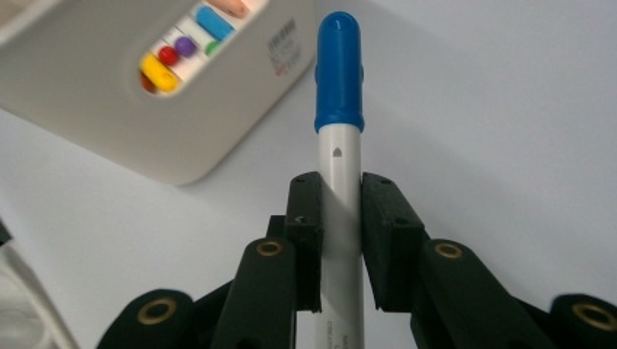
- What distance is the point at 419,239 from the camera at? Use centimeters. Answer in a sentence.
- In camera coordinates, the point at 419,239 has a depth of 7.3 centimeters.
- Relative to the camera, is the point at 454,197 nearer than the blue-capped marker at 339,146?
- no
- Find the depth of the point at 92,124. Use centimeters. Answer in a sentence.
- The point at 92,124 lies at roughly 13.9 centimeters from the camera.
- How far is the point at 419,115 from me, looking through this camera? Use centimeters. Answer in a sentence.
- The camera sees the point at 419,115 at a depth of 22.5 centimeters.
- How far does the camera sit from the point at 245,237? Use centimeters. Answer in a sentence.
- Measured from the camera, the point at 245,237 is 21.5 centimeters away.
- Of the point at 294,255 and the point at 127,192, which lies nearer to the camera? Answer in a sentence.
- In the depth comparison of the point at 294,255 and the point at 127,192, the closer one is the point at 294,255.
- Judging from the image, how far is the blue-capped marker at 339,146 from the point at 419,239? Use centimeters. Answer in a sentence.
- The straight-line distance between the blue-capped marker at 339,146 and the point at 419,239 is 3.9 centimeters.
